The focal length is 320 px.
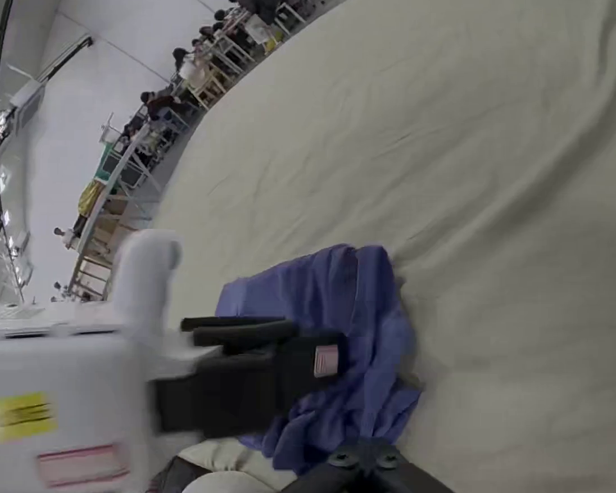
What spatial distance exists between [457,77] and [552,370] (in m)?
0.356

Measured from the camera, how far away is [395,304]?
236 millimetres

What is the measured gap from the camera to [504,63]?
30.0cm

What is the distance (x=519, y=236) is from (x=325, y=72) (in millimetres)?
608

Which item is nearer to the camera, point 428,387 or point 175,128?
point 428,387

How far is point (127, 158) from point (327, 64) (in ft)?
3.530

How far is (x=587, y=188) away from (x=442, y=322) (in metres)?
0.157

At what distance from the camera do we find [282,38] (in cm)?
427.6

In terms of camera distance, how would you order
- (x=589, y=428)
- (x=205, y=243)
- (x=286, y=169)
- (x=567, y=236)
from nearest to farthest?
(x=589, y=428) < (x=567, y=236) < (x=286, y=169) < (x=205, y=243)

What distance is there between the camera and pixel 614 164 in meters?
0.165

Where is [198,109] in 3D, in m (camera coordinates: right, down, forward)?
(-2.193, -2.705, 5.833)

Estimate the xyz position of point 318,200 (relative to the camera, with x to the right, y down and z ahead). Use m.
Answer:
(0.013, -0.059, 0.411)

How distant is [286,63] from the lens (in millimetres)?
981

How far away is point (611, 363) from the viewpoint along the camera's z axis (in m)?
0.117

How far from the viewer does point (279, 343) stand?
0.564ft

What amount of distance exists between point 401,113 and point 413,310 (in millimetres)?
270

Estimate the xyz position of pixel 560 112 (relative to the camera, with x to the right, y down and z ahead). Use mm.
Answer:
(223, -138, 219)

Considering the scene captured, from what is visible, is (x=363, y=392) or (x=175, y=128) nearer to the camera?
(x=363, y=392)

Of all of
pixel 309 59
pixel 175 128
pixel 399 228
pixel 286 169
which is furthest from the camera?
pixel 175 128

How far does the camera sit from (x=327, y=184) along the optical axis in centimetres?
41.4

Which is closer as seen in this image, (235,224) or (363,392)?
(363,392)

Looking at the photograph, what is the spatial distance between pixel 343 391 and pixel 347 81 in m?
0.533

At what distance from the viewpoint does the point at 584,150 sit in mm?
188
